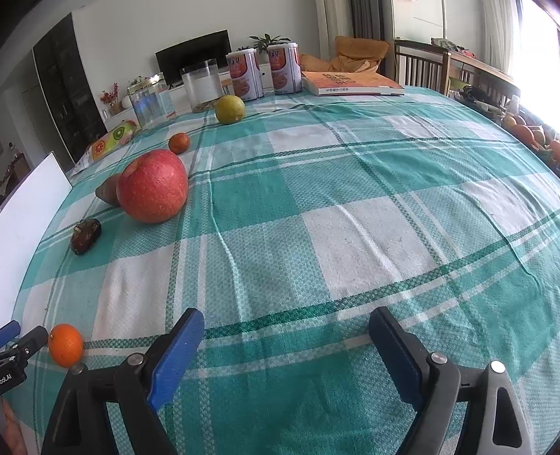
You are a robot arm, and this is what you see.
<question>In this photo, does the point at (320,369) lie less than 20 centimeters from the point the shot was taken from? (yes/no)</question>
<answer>Yes.</answer>
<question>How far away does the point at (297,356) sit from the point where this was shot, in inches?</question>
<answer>The camera is 4.0 inches from the point at (297,356).</answer>
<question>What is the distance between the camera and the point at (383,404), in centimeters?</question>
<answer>I'd say 7.7 centimeters.</answer>
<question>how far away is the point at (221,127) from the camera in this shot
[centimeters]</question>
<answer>Approximately 34.5 centimeters.</answer>
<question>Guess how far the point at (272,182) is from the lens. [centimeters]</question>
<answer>It's 20.9 centimeters away.</answer>
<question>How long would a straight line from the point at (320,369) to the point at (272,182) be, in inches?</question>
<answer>~6.3 inches</answer>
